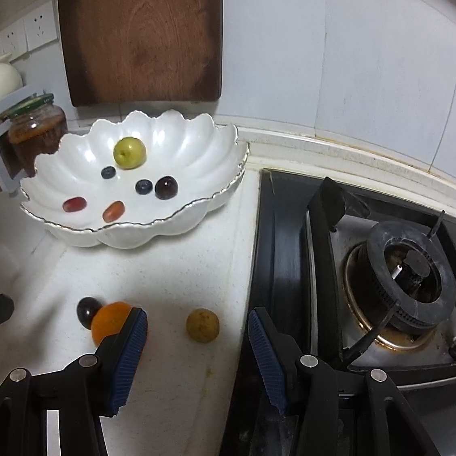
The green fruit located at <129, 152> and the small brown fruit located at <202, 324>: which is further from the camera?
Farther: the green fruit

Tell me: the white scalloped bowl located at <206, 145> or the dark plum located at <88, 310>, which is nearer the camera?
The dark plum is closest.

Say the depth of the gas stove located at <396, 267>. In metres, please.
Roughly 0.173 metres.

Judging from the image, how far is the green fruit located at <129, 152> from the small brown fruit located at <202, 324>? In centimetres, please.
~26.0 centimetres

